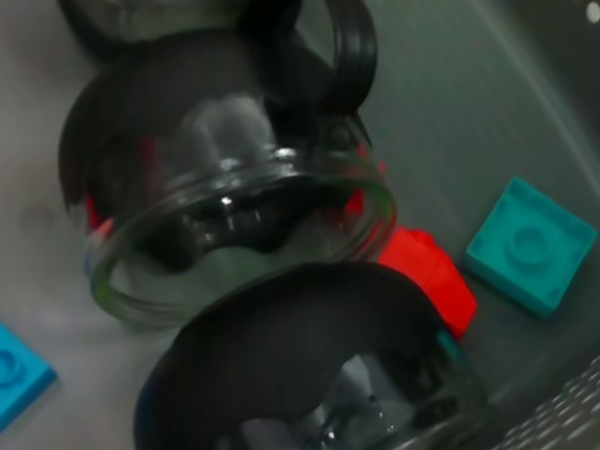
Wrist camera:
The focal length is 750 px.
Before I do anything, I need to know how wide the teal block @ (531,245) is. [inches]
~1.3 in.

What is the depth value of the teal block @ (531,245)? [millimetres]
~233 mm.

